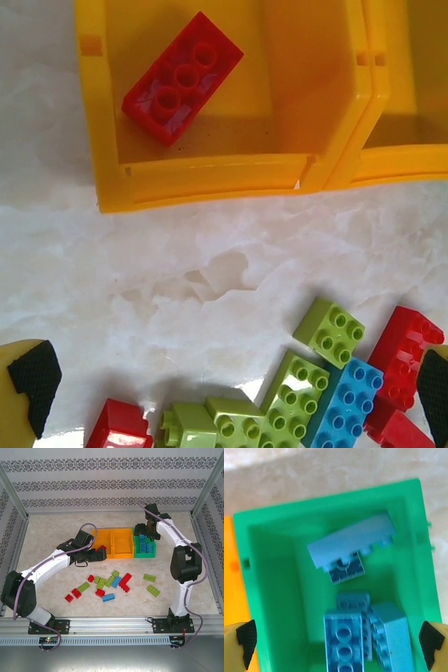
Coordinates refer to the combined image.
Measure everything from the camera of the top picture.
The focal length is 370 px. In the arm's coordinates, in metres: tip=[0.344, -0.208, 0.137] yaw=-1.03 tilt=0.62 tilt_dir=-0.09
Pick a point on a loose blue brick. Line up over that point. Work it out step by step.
Loose blue brick: at (347, 401)
Going straight down, the gripper lands at: (151, 293)
Gap right in the image: about 0.121 m
Gap up in the image: about -0.071 m
Image right, in the arm's axes = (cos(yaw), sin(yaw)) = (cos(-1.03), sin(-1.03)) = (0.515, -0.857)
Image up, in the arm's axes = (-sin(yaw), cos(yaw)) = (0.857, 0.515)
Move = gap right * image right + gap up * image up = 0.121 * (0.515, -0.857) + (-0.071) * (0.857, 0.515) = (0.001, -0.140) m
Goal = tip + move = (0.344, -0.208) + (0.001, -0.140) = (0.345, -0.348) m
Distance to move = sqrt(0.001^2 + (-0.140)^2) = 0.140 m
Lined up before moving (within 0.02 m)? 0.140 >= 0.02, so no
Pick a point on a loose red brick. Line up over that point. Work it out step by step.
Loose red brick: at (404, 344)
Going straight down, the gripper lands at: (151, 293)
Gap right in the image: about 0.168 m
Gap up in the image: about -0.040 m
Image right, in the arm's axes = (cos(yaw), sin(yaw)) = (cos(-1.03), sin(-1.03)) = (0.515, -0.857)
Image up, in the arm's axes = (-sin(yaw), cos(yaw)) = (0.857, 0.515)
Move = gap right * image right + gap up * image up = 0.168 * (0.515, -0.857) + (-0.040) * (0.857, 0.515) = (0.052, -0.165) m
Goal = tip + move = (0.344, -0.208) + (0.052, -0.165) = (0.396, -0.373) m
Distance to move = sqrt(0.052^2 + (-0.165)^2) = 0.173 m
Lined up before moving (within 0.02 m)? 0.173 >= 0.02, so no
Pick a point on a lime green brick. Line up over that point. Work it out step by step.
Lime green brick: at (328, 328)
Going straight down, the gripper lands at: (151, 293)
Gap right in the image: about 0.105 m
Gap up in the image: about -0.023 m
Image right, in the arm's axes = (cos(yaw), sin(yaw)) = (cos(-1.03), sin(-1.03)) = (0.515, -0.857)
Image up, in the arm's axes = (-sin(yaw), cos(yaw)) = (0.857, 0.515)
Move = gap right * image right + gap up * image up = 0.105 * (0.515, -0.857) + (-0.023) * (0.857, 0.515) = (0.034, -0.102) m
Goal = tip + move = (0.344, -0.208) + (0.034, -0.102) = (0.378, -0.310) m
Distance to move = sqrt(0.034^2 + (-0.102)^2) = 0.108 m
Lined up before moving (within 0.02 m)? 0.108 >= 0.02, so no
